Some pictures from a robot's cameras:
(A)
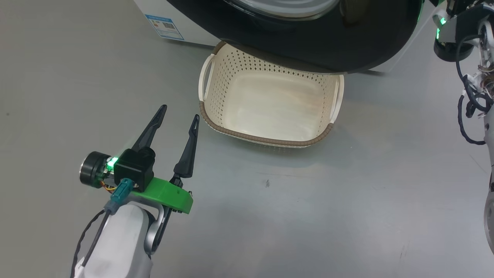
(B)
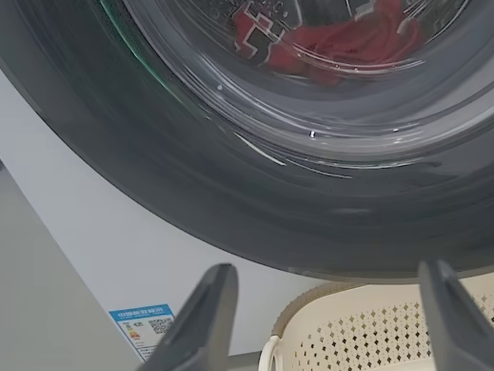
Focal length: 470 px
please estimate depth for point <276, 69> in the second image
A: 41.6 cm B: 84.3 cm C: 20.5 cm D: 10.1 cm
A
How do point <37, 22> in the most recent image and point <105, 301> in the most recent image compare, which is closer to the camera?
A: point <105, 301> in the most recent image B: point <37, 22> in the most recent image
B
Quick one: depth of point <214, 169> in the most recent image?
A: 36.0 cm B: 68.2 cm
A
